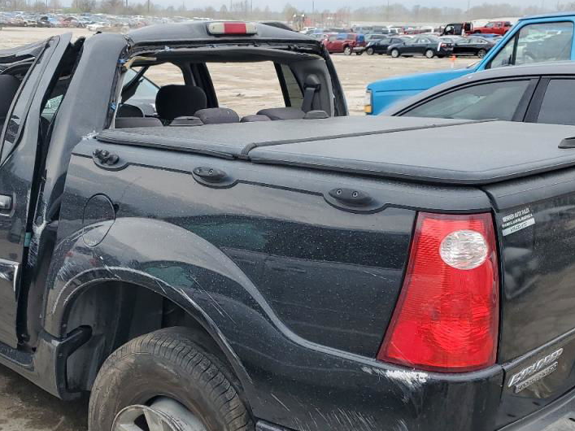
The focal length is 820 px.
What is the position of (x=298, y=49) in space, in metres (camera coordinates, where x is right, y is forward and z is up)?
(0.05, 4.31, 0.86)

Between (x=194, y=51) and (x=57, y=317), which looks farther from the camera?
(x=194, y=51)

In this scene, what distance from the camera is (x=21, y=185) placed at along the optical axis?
3.27 meters

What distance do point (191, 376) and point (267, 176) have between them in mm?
676

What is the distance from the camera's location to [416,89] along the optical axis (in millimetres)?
9283

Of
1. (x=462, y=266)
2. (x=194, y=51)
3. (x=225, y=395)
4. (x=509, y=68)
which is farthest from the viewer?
(x=509, y=68)

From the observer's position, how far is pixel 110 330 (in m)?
3.16

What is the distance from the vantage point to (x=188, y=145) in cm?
271

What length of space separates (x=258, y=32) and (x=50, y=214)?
1.43m

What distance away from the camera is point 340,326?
7.25 ft

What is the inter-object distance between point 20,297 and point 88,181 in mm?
682

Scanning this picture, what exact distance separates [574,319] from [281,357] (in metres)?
0.90

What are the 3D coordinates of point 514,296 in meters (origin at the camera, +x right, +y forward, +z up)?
(0.59, 2.19, -0.21)

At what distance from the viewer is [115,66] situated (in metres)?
3.32

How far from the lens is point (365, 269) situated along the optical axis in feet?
7.11

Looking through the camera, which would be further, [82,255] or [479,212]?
[82,255]

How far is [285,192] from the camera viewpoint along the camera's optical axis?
2.35 m

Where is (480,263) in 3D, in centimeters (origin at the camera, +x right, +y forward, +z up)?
(48, 209, -12)

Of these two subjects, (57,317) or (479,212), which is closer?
(479,212)

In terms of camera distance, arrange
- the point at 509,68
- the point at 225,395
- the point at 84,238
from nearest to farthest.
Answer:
1. the point at 225,395
2. the point at 84,238
3. the point at 509,68

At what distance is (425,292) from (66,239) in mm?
1512

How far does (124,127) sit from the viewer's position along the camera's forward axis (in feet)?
11.5

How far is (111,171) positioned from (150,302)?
1.77 ft
